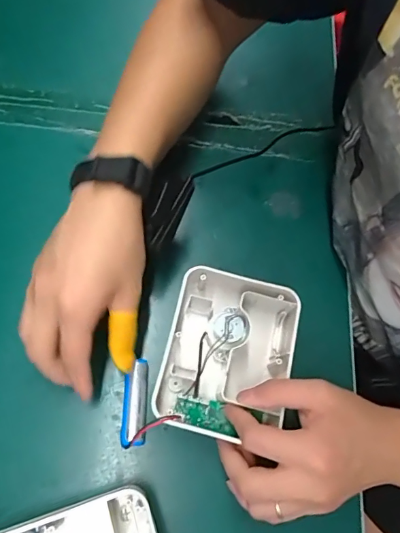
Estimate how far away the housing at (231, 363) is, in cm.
33.9
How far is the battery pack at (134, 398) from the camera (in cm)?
33.7
